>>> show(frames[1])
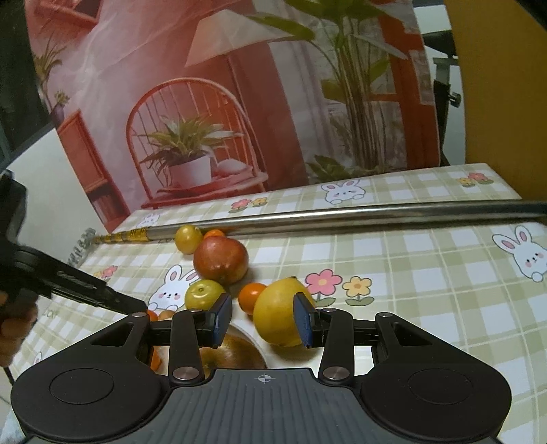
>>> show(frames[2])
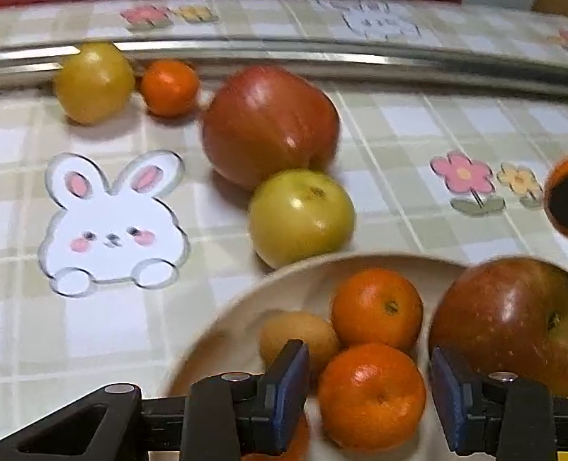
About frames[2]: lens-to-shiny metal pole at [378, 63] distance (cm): 35.1
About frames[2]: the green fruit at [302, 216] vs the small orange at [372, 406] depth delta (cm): 5.3
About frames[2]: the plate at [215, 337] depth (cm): 18.9
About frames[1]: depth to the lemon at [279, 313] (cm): 20.0
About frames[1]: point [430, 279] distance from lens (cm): 22.2
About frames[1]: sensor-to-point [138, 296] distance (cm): 35.7
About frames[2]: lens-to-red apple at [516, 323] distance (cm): 16.5
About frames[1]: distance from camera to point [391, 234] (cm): 29.8
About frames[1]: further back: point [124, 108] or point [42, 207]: point [42, 207]
